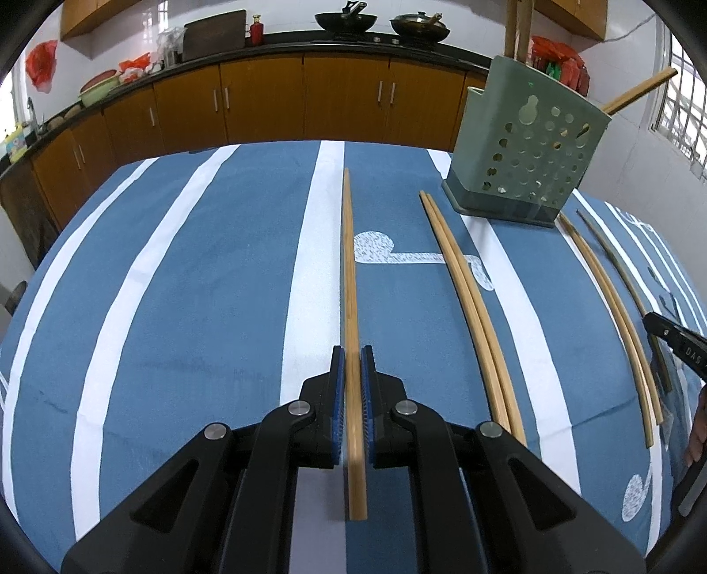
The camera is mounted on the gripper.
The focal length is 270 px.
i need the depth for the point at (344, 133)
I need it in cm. About 118.1 cm.
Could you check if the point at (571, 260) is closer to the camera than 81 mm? no
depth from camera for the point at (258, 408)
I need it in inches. About 4.4 in from the camera.
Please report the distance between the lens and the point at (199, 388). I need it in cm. 11.3 cm or so.
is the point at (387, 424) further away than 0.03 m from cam yes
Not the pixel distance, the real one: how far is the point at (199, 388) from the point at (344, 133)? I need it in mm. Just about 1334 mm.
